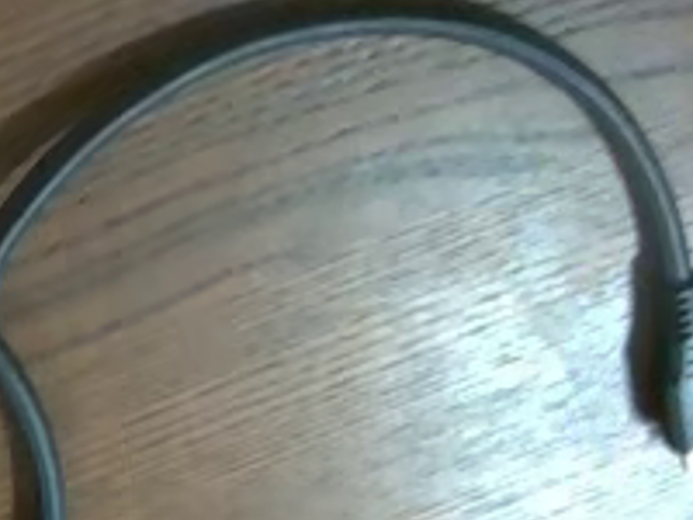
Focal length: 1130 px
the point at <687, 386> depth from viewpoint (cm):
24.4
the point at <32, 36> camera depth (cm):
17.6
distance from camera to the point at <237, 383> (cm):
21.5
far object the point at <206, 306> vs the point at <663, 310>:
point at <663, 310>
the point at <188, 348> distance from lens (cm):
20.8
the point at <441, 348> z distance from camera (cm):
22.9
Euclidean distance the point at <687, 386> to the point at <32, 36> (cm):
14.8
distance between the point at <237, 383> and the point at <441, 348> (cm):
4.1
